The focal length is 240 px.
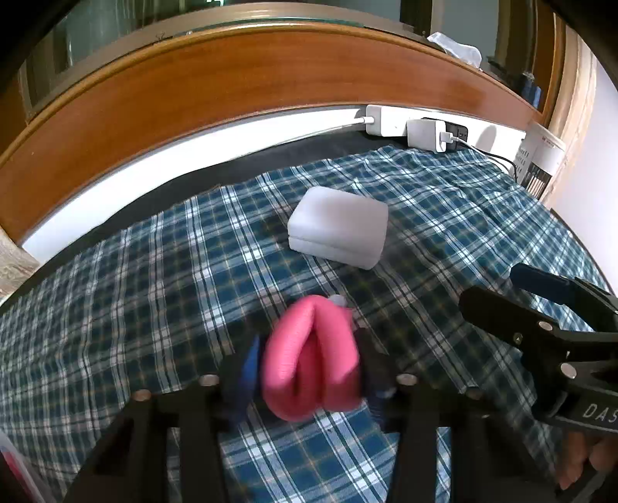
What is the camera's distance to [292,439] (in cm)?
9.6

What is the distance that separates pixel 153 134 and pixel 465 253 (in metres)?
0.314

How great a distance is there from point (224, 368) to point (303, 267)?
3.54 inches

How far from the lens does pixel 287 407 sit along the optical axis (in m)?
0.091

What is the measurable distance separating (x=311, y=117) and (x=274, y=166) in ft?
0.291

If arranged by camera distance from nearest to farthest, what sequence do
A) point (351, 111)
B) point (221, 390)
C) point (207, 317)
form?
1. point (221, 390)
2. point (207, 317)
3. point (351, 111)

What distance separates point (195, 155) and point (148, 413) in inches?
9.92

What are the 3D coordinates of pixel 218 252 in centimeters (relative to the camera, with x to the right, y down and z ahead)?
(-6.8, -1.4, 16.7)

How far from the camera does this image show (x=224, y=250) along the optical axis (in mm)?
168

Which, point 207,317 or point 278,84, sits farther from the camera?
point 278,84

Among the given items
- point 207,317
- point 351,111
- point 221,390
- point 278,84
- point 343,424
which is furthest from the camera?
point 351,111

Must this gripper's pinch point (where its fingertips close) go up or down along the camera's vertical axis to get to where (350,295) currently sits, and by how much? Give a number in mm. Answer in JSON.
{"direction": "up", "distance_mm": 21}

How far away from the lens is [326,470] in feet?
0.279

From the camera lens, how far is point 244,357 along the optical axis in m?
0.090

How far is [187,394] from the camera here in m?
0.065

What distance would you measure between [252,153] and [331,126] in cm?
11.2

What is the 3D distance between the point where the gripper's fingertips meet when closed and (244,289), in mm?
51

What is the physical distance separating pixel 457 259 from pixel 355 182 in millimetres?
120

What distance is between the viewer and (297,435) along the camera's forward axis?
0.097m

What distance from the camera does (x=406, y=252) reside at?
167 mm

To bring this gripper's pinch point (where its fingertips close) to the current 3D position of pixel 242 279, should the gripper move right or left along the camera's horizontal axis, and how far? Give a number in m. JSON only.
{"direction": "left", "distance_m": 0.044}

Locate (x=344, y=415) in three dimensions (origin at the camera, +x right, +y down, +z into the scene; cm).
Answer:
(1.7, 7.2, 10.3)

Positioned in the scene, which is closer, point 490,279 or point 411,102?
point 490,279

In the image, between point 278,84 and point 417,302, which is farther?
point 278,84

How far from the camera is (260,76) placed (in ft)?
0.591

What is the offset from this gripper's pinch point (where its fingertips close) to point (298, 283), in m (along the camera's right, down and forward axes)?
(-0.007, -0.027, 0.020)

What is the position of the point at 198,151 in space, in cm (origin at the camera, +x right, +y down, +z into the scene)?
(-12.4, -13.3, 21.7)
